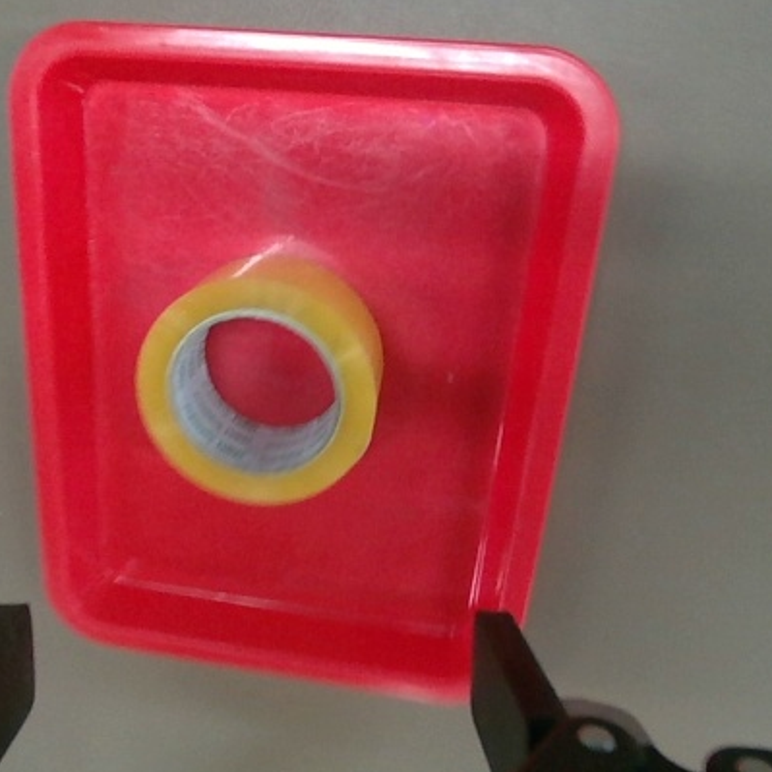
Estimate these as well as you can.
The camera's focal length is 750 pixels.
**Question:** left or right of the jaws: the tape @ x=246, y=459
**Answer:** left

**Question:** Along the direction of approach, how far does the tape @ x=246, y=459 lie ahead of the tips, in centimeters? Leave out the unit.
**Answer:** 20

